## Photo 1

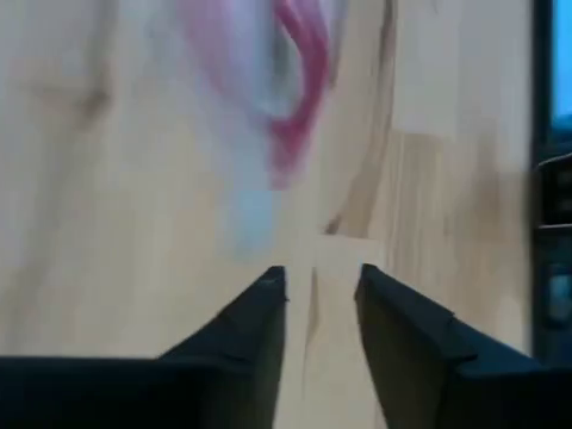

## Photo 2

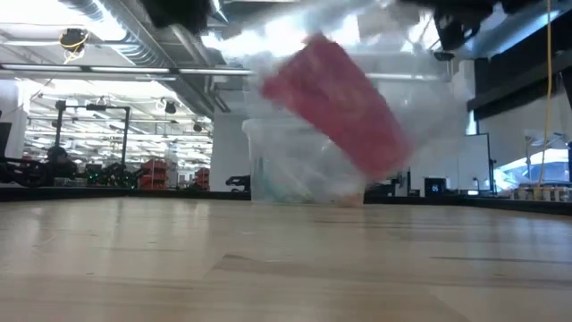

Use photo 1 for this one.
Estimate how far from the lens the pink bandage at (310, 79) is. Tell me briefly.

Maybe 24.9 cm.

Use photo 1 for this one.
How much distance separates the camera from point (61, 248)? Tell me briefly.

Point (61, 248) sits about 21.3 cm away.

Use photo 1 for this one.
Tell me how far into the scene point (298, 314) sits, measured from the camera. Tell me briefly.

I'd estimate 22.7 cm.

